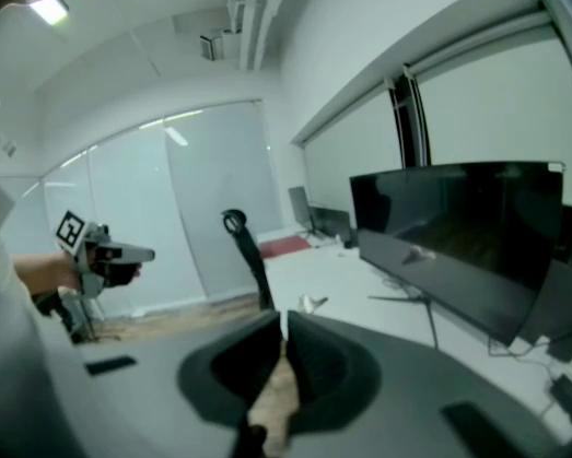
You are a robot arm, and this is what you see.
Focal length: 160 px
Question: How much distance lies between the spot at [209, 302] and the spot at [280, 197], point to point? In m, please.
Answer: 1.67

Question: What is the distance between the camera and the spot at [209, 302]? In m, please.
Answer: 1.96

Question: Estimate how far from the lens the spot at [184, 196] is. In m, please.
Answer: 1.74

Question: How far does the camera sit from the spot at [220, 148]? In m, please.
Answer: 1.75

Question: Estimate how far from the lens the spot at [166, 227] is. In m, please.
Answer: 1.74

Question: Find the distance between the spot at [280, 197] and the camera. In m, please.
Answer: 2.00

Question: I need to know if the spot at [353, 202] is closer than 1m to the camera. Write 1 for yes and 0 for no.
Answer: 1

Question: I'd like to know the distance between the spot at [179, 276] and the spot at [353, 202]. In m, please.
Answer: 2.18

